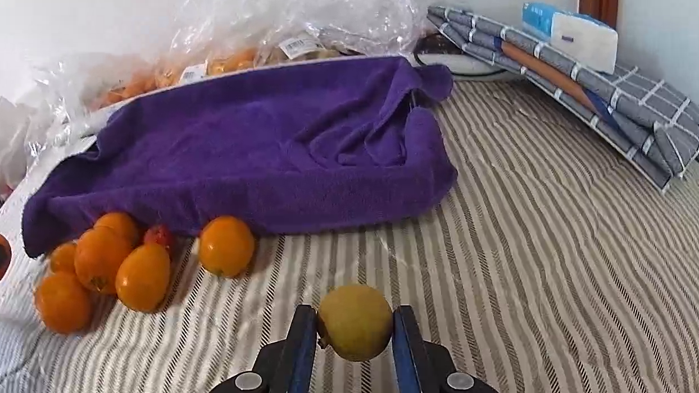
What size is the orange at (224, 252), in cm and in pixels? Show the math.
True size ≈ 3.2 cm
Edges: (220, 274), (233, 216)
Size in the image = √((233 - 220)² + (274 - 216)²) = 59 px
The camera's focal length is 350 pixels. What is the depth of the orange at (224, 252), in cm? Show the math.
Distance = focal length · true size / size in the image = 350 · 3.2 / 59 = 19.0 cm
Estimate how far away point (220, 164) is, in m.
0.26
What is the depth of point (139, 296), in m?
0.16
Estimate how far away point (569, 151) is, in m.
0.24
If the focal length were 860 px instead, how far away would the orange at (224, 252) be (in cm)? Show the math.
Distance = focal length · true size / size in the image = 860 · 3.2 / 59 = 46.6 cm
